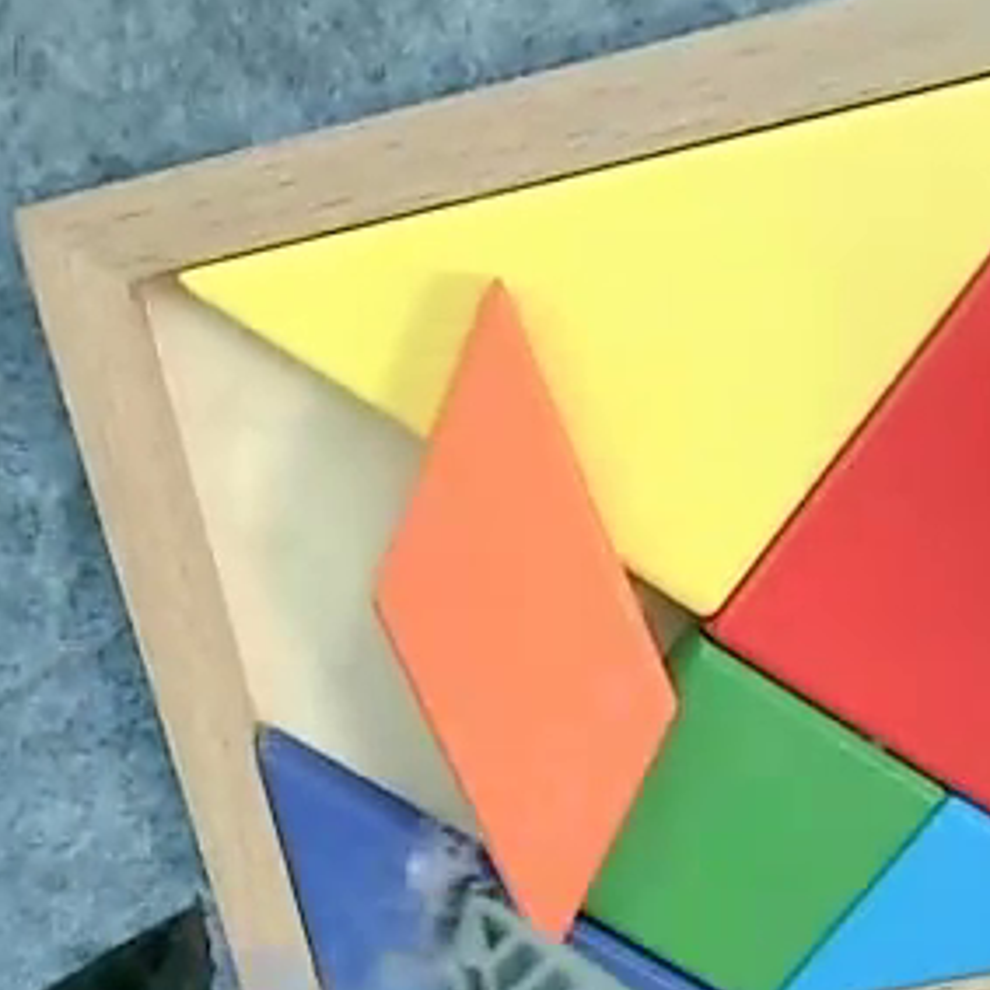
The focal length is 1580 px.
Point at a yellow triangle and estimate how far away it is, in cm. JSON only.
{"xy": [722, 299], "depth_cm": 16.3}
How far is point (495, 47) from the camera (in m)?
0.16
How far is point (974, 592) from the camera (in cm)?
17.3
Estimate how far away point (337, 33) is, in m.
0.16
